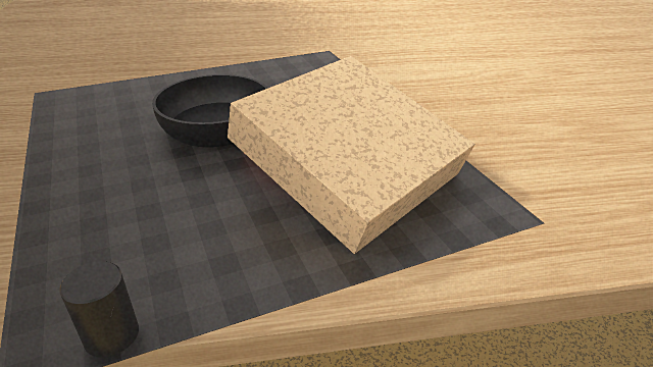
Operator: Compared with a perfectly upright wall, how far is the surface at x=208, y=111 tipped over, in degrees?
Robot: 90
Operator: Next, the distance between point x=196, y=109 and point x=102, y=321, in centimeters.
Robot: 32.5
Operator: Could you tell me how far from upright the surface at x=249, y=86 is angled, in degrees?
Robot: 6
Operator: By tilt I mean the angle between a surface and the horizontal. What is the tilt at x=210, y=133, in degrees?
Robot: 82
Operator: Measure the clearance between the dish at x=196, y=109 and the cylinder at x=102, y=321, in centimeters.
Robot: 20.2
